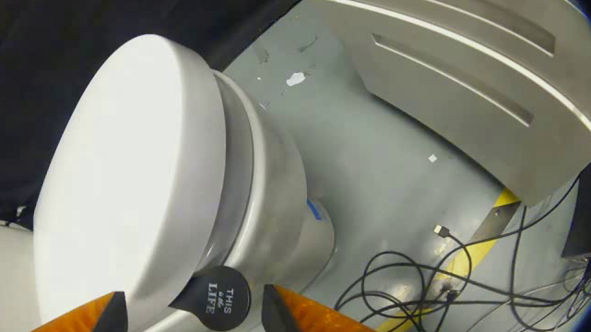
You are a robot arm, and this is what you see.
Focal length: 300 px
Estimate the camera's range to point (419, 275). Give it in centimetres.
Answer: Roughly 46.2 cm from the viewpoint.
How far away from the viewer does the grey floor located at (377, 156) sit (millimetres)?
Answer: About 586 mm.
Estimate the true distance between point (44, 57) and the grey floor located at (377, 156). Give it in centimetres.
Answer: It comes to 90.5 cm.
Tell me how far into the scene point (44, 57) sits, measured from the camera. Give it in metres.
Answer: I'd say 0.583 m.
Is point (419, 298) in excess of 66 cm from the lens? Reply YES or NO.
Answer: NO.
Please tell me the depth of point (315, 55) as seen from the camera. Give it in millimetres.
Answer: It's 736 mm away.
